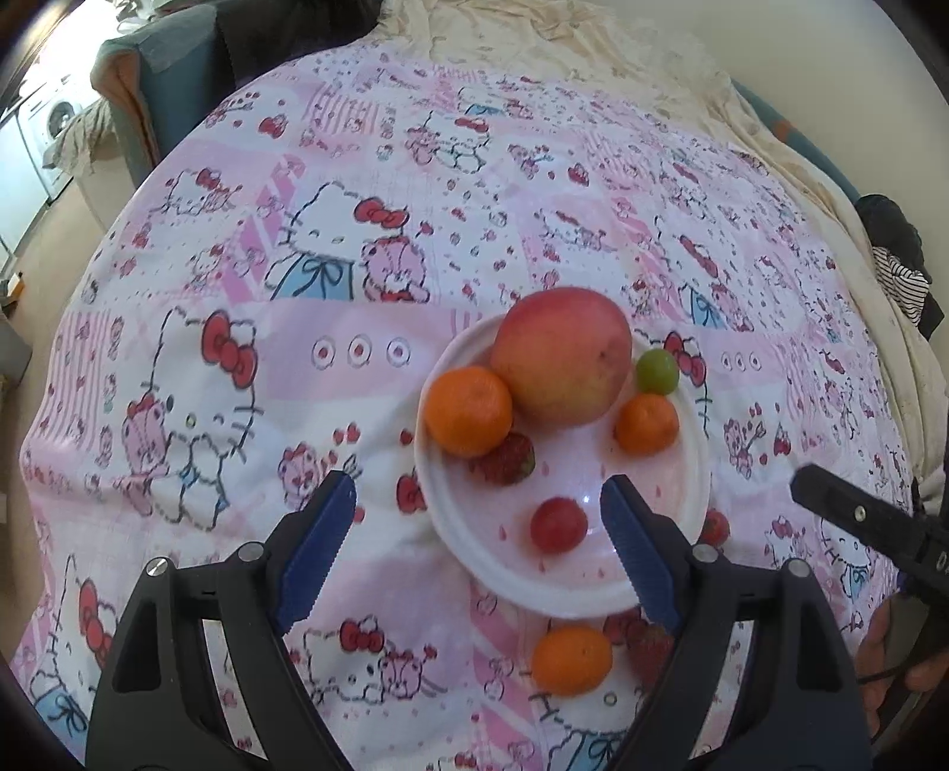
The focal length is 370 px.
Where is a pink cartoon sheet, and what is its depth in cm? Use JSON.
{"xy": [252, 335], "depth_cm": 17.9}
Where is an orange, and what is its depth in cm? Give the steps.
Position in the image: (469, 408)
Edge pixels: (445, 373), (493, 448)
Apparent size = sqrt((493 - 445)^2 + (448 - 373)^2) = 89 px
True size: about 4.3 cm
Depth = focal length * true size / apparent size = 370 * 4.3 / 89 = 17.9 cm
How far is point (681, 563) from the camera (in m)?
0.066
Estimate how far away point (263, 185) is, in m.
0.223
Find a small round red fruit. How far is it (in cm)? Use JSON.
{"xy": [558, 523], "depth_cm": 18.0}
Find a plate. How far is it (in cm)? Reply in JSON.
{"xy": [482, 520], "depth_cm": 18.9}
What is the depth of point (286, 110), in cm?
24.8
